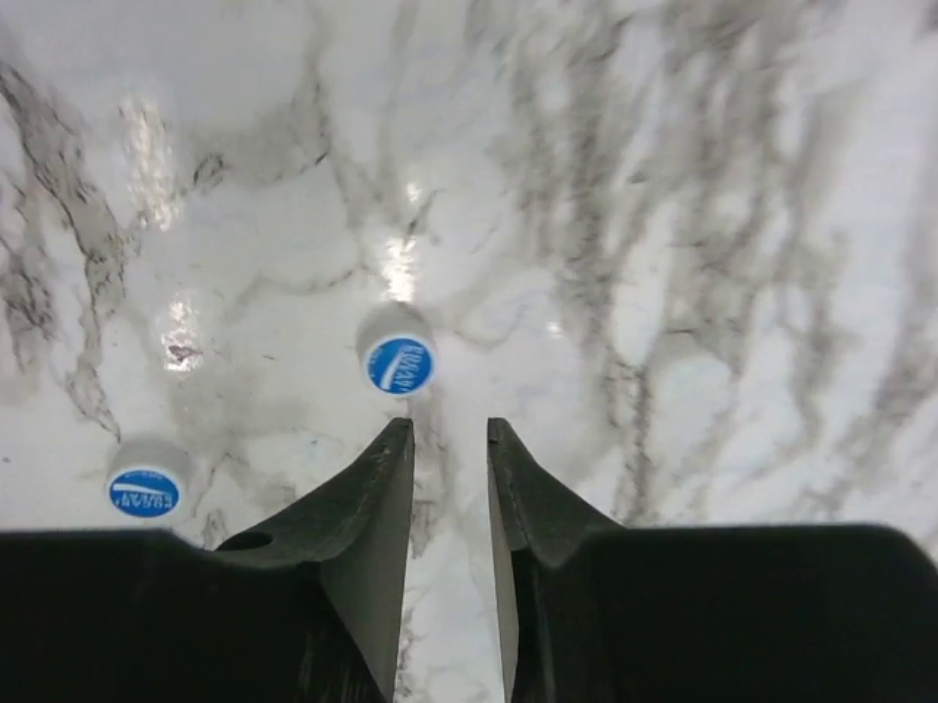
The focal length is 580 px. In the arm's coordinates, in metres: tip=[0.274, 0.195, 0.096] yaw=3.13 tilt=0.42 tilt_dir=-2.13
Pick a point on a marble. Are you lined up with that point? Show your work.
Marble: at (652, 213)
Where the gripper would land: (406, 298)
Offset right in the picture ≈ 0.100 m
Offset up in the picture ≈ 0.026 m
Picture right, in the arm's axes = (cos(yaw), sin(yaw)) = (cos(3.13), sin(3.13)) = (-1.000, 0.012)
Picture up, in the arm's axes = (-sin(yaw), cos(yaw)) = (-0.012, -1.000)
Move = offset right * picture right + offset up * picture up = 0.100 * (-1.000, 0.012) + 0.026 * (-0.012, -1.000) = (-0.100, -0.025) m
New position = tip + move = (0.274, 0.195) + (-0.100, -0.025) = (0.174, 0.170) m
Length of the move = sqrt((-0.100)^2 + (-0.025)^2) = 0.103 m
Lined up (within 0.02 m)? 0.103 >= 0.02, so no
